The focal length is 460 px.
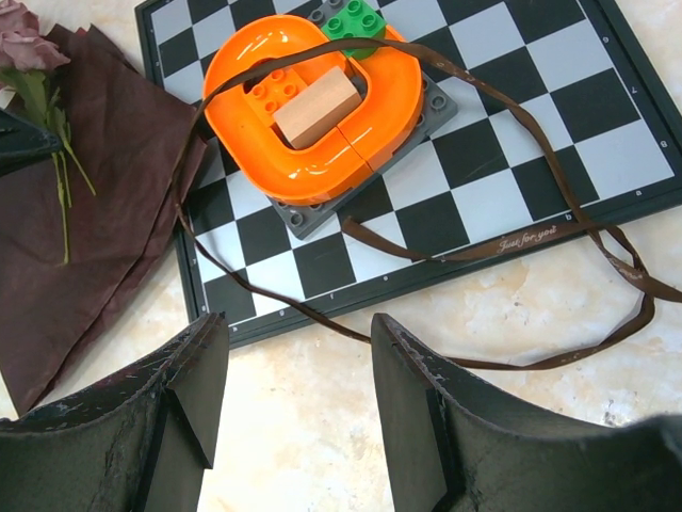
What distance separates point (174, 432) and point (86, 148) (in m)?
0.396

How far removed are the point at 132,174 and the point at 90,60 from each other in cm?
14.9

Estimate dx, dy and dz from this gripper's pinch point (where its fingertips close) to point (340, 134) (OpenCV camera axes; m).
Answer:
(0.014, -0.094, 0.131)

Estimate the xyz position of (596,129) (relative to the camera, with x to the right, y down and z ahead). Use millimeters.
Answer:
(142, -71, 267)

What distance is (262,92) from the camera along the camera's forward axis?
0.986 feet

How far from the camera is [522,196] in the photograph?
271 millimetres

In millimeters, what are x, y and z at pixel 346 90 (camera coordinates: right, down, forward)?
(3, -97, 272)

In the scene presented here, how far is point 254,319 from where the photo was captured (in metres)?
0.304

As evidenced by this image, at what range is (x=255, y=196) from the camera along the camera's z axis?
32.1 centimetres

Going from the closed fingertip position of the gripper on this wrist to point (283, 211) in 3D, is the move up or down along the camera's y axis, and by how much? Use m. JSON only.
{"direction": "up", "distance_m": 0.051}

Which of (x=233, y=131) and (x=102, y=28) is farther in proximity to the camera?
(x=102, y=28)

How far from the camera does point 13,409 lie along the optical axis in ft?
1.224

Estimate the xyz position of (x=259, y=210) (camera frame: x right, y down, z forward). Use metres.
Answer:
(-0.057, -0.031, 0.318)

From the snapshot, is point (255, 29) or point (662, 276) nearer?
point (662, 276)

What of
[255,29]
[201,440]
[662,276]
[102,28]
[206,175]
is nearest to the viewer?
[201,440]

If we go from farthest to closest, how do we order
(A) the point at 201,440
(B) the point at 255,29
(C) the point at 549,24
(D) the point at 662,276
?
1. (B) the point at 255,29
2. (C) the point at 549,24
3. (D) the point at 662,276
4. (A) the point at 201,440

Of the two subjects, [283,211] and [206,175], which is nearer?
[283,211]

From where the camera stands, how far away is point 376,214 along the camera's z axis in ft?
0.962

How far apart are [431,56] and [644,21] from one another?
135 millimetres

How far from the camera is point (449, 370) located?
0.097 metres

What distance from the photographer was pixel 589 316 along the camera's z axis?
0.878 feet

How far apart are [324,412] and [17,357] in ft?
0.886

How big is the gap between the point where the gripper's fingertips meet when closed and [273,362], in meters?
0.178

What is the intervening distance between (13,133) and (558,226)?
1.383 feet

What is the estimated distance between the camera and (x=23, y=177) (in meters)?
0.415

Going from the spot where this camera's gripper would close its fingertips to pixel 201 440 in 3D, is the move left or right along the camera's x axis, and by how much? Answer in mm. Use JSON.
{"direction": "left", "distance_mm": 19}

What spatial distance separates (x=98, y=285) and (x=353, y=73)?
252mm
